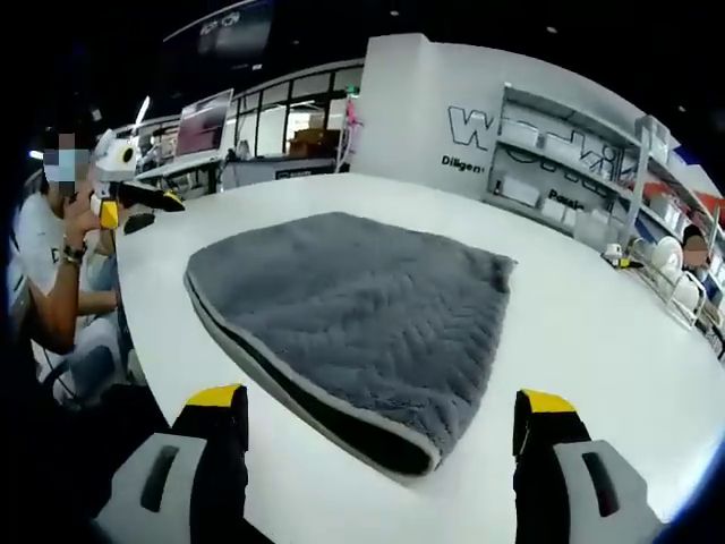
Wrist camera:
Along the optical axis, point [269, 124] is offset behind point [483, 468] by 381.3 cm.
The range from the camera to point [474, 432] is 12.2 cm.
The depth of point [461, 348] is 18.1 cm.
